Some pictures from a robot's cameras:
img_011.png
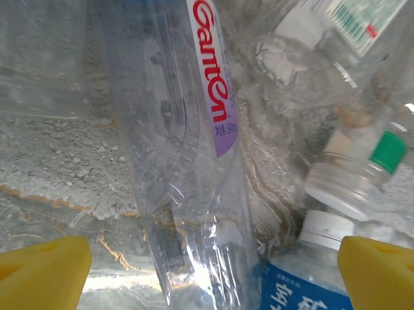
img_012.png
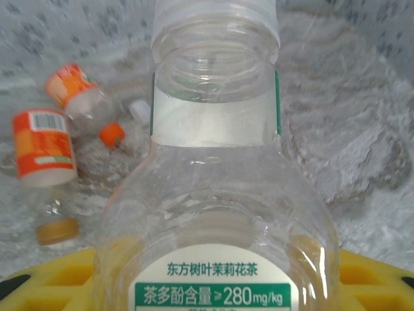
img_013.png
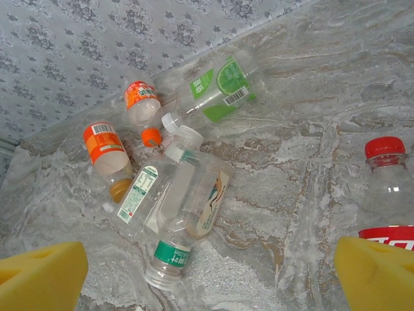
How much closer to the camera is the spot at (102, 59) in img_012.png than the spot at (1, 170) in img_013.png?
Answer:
32.5 cm
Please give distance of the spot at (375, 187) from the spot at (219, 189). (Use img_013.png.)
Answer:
16.2 cm
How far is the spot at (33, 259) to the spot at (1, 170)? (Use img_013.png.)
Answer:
86.7 cm
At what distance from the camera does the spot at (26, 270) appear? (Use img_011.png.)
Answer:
6.6 cm
